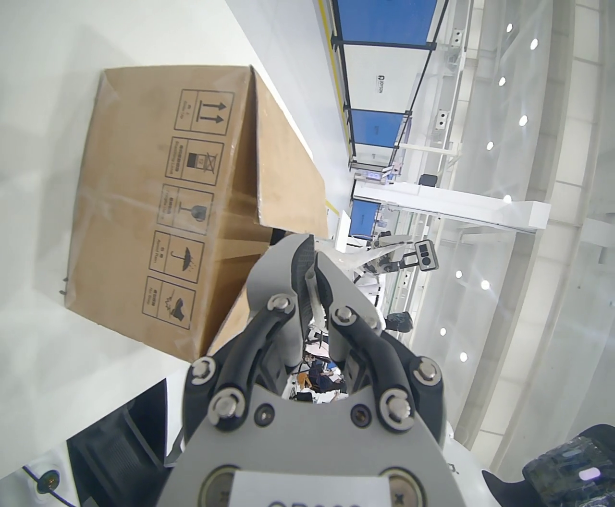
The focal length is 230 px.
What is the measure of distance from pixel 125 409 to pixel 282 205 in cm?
93.1

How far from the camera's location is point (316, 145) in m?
2.95

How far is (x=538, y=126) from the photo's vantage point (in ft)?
16.11

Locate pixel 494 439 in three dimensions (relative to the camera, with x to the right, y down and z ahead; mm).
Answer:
(4234, 4359, 4917)

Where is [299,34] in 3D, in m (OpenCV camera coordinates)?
(-0.120, -1.800, 1.785)

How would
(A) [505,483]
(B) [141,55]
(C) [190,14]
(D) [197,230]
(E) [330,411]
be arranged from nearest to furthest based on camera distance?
(E) [330,411]
(D) [197,230]
(B) [141,55]
(C) [190,14]
(A) [505,483]

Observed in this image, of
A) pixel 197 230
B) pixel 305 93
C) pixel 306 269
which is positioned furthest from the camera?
pixel 305 93

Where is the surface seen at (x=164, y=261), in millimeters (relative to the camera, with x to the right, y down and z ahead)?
(-121, 7, 182)

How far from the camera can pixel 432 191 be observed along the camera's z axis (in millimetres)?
5708

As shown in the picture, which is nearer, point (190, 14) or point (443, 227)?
point (190, 14)

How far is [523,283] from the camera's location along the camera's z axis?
16.289 ft

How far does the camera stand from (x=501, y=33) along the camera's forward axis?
15.294ft

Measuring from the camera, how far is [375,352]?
0.07 metres

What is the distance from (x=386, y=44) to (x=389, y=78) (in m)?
0.54

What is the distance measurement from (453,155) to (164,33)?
6.92m

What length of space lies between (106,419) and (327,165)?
3.83 m

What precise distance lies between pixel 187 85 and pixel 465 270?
7.74m

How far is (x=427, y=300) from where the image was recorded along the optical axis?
22.256ft

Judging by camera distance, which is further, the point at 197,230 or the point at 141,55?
the point at 141,55

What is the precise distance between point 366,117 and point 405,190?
2473mm

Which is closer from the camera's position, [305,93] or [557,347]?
[305,93]

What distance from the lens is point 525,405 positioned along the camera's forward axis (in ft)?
14.91

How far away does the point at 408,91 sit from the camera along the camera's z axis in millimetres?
3060
